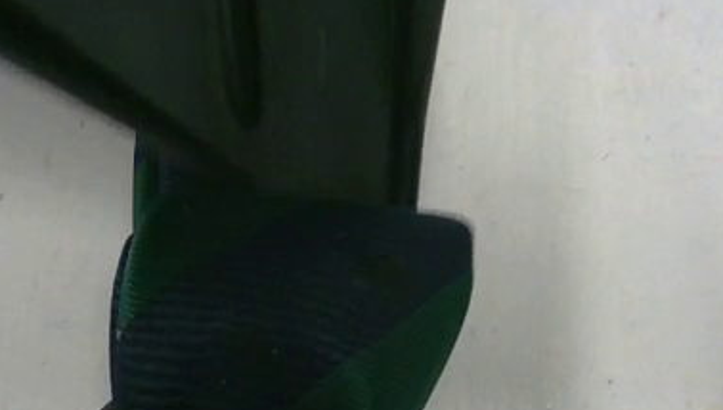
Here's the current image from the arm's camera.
For my depth test, please say which of the surface at (x=10, y=217) and the surface at (x=442, y=286) is the farther object.
Answer:
The surface at (x=10, y=217)
hey which is further back, the surface at (x=685, y=150) or the surface at (x=343, y=106)
Answer:
The surface at (x=685, y=150)
Range to the surface at (x=461, y=159)?
Answer:
16.9 cm
What's the distance to the surface at (x=247, y=273) from the camera position?
Answer:
9.6 cm
